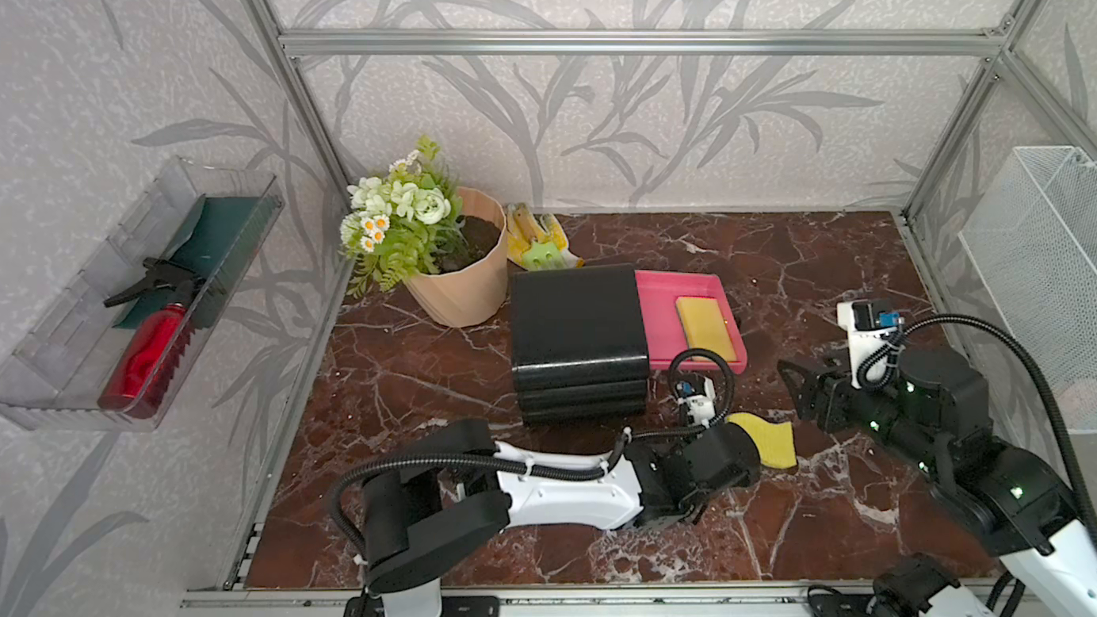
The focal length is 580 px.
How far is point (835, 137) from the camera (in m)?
1.142
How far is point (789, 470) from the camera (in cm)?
88.4
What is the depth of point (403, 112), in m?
1.083
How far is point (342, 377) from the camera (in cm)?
99.2
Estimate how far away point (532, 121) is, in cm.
110.4
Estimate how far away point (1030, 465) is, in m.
0.495
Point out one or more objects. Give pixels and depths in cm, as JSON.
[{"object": "dark green trowel", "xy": [217, 233], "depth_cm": 76.8}, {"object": "green white artificial flowers", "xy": [397, 221], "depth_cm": 81.4}, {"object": "beige flower pot", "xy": [464, 293], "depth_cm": 94.3}]
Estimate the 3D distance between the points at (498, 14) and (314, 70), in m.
0.347
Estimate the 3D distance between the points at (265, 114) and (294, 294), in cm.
31.5
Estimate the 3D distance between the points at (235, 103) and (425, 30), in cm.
30.9
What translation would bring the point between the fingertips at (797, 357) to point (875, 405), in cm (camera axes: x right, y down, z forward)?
4.1, 3.0, -12.1
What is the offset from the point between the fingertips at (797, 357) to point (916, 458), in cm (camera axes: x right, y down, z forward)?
5.9, 6.9, -16.6
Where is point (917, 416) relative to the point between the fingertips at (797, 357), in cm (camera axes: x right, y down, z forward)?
4.8, 2.4, -18.7
